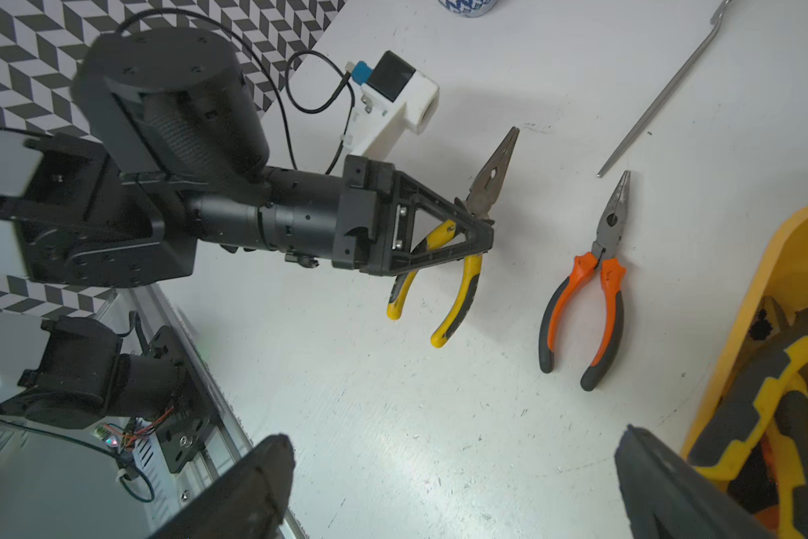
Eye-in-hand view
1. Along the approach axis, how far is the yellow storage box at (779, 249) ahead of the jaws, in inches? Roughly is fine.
4in.
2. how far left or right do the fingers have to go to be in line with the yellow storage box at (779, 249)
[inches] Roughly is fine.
Right by 7in.
